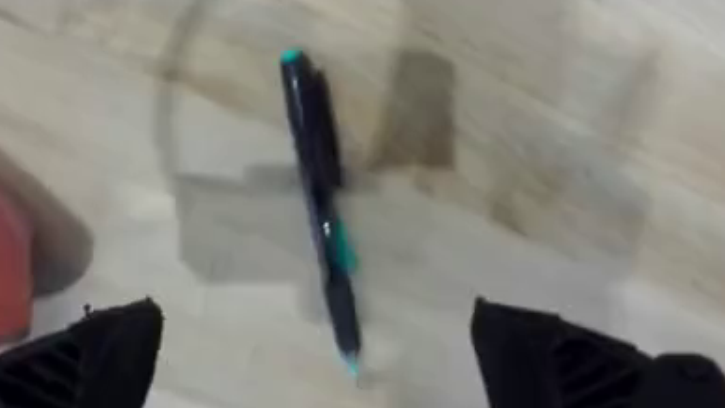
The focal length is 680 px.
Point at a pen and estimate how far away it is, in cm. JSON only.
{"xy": [305, 85], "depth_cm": 26.3}
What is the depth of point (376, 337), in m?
0.312
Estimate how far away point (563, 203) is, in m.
0.285
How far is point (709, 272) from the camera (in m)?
0.294
